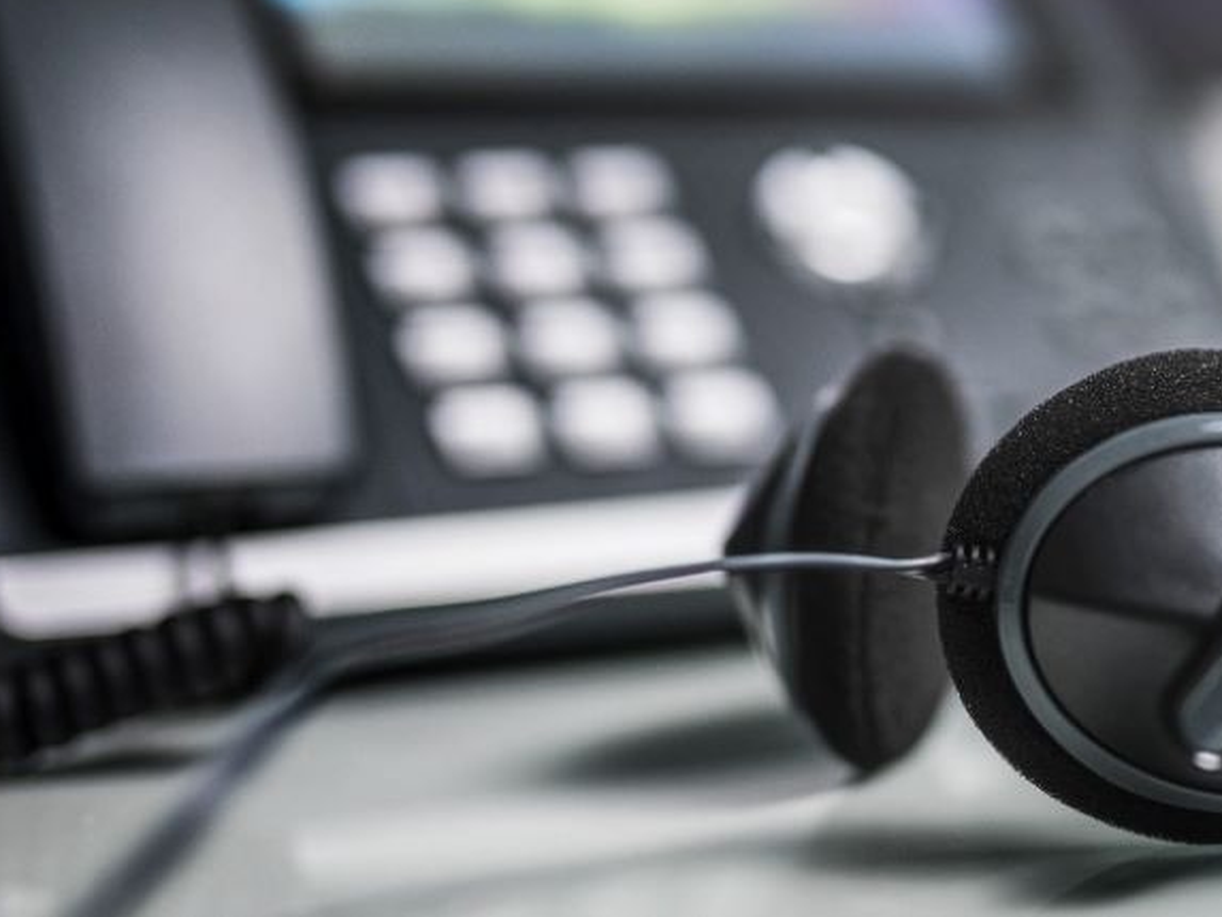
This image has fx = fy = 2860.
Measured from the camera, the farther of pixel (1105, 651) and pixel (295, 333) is pixel (295, 333).
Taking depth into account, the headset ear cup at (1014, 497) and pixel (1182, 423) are 2.3 cm apart.
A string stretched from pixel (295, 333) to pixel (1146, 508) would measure 20.2 cm.
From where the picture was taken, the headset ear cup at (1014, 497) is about 35.1 cm away.
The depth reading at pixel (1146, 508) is 34.5 cm.
